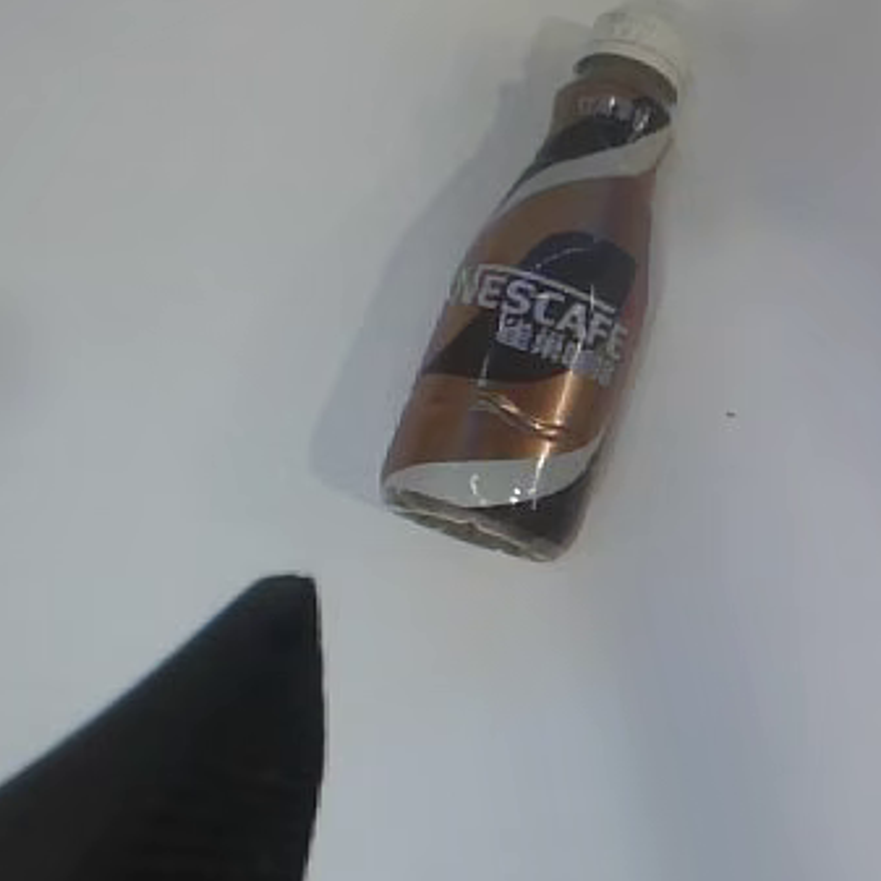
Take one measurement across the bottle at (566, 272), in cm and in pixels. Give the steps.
Physical span ≈ 5.1 cm
Endpoints: (477, 241), (647, 301)
Span in pixels = √((647 − 477)² + (301 − 241)²) = 180 px
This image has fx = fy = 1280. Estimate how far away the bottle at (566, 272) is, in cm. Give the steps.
Depth = focal length × physical span / span in pixels = 1280 × 5.1 / 180 = 36.3 cm
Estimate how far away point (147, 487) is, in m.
0.383
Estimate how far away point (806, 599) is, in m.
0.404
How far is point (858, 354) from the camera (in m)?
0.422
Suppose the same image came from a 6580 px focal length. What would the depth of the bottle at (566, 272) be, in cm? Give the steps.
Depth = focal length × physical span / span in pixels = 6580 × 5.1 / 180 = 186.4 cm
